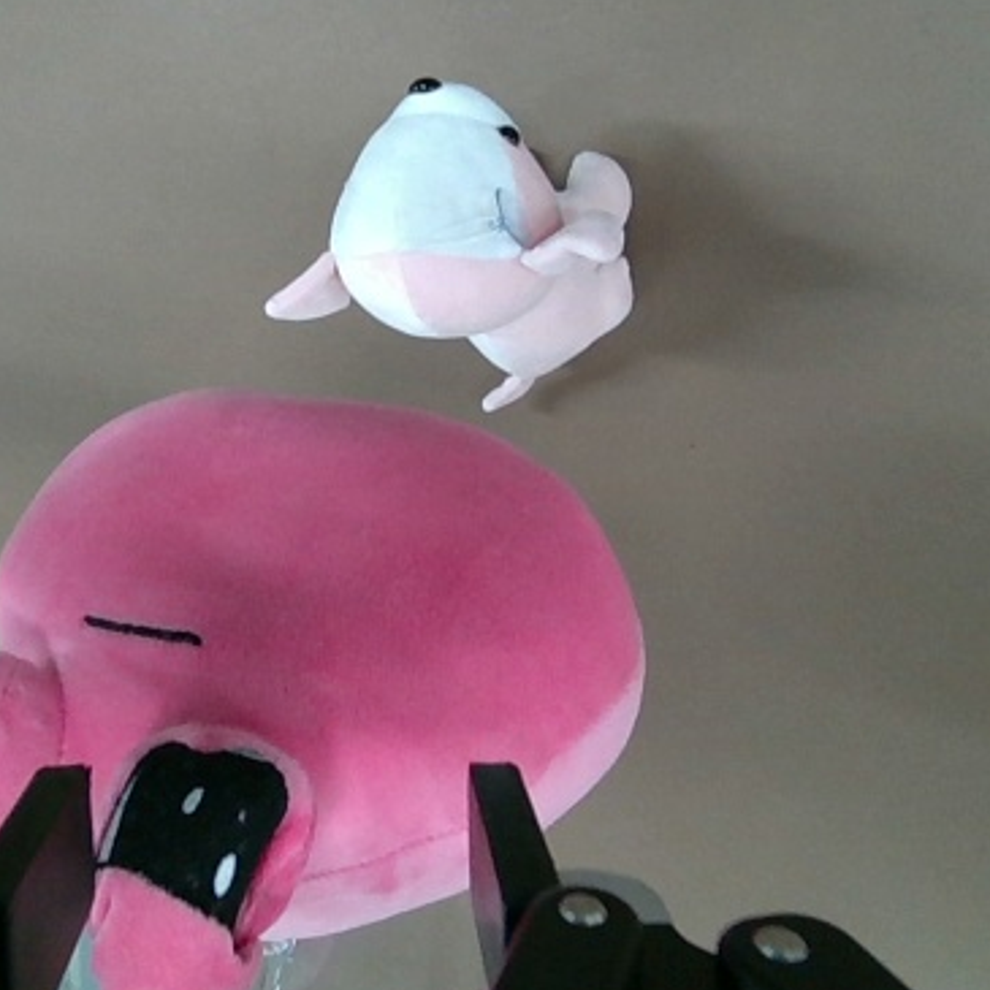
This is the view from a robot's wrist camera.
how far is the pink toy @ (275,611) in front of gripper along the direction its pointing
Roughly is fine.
6 centimeters
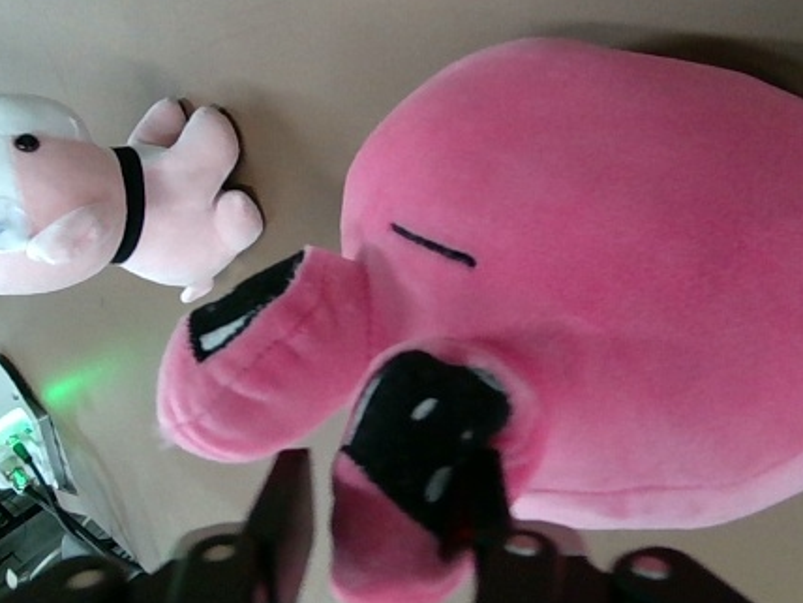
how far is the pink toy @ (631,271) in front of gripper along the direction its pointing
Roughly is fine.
1 centimeter
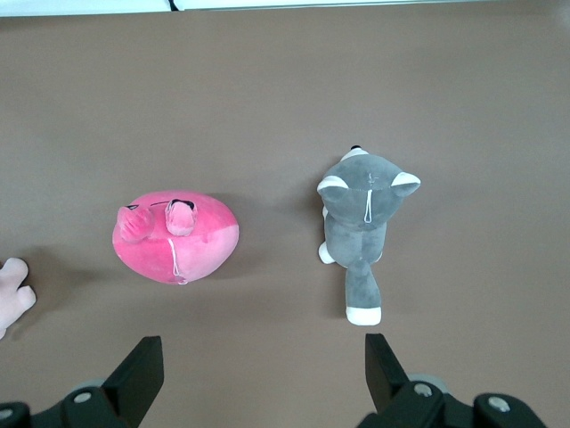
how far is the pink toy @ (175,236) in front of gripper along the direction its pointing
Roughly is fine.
31 centimeters
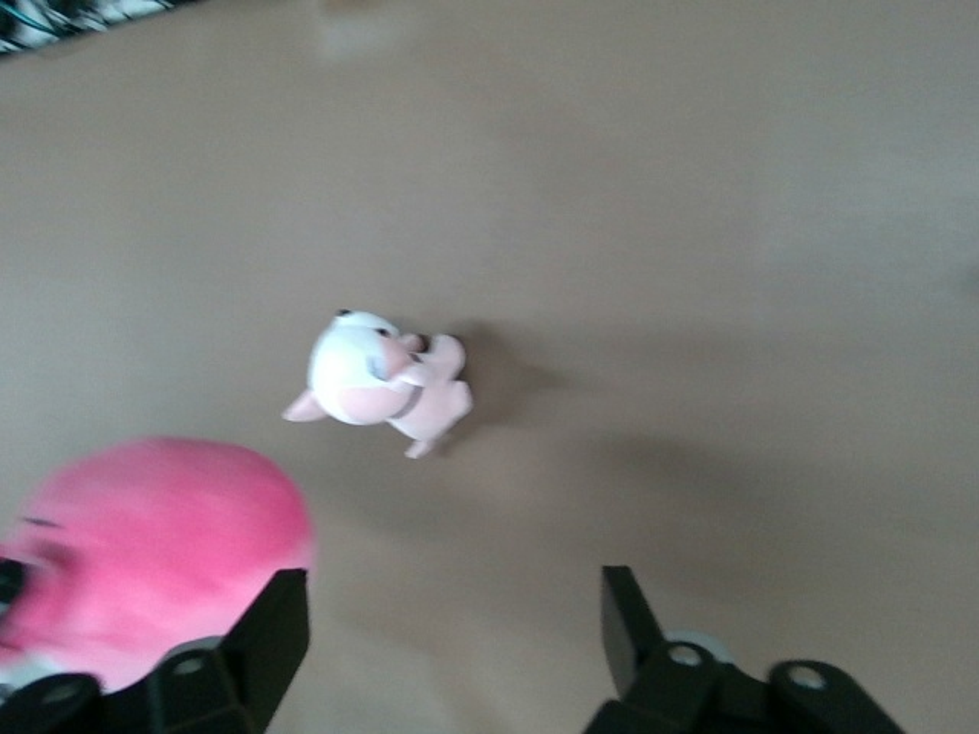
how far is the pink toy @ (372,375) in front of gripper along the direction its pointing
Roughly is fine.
40 centimeters
